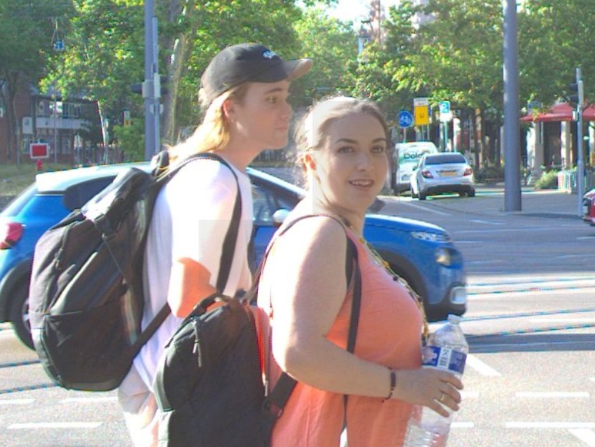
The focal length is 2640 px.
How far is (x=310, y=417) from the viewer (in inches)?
206

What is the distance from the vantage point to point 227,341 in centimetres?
551

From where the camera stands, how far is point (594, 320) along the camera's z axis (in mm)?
23995

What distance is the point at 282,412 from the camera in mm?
5337

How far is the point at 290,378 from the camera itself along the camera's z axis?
523 centimetres

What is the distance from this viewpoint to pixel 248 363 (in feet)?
17.8

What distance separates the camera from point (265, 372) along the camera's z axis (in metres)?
5.35
